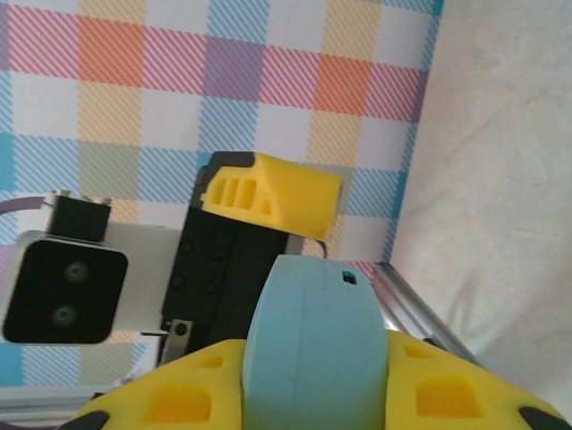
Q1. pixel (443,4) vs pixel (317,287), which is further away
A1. pixel (443,4)

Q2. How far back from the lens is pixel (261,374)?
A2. about 7.3 centimetres

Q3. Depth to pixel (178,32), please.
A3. about 61.3 centimetres

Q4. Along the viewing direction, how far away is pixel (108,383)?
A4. about 77.4 centimetres

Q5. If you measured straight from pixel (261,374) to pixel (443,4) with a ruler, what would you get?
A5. about 67.5 centimetres

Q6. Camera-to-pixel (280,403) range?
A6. about 7.2 centimetres

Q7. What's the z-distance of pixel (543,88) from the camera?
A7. about 41.1 centimetres

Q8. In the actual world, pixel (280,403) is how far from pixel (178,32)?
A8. about 63.6 centimetres

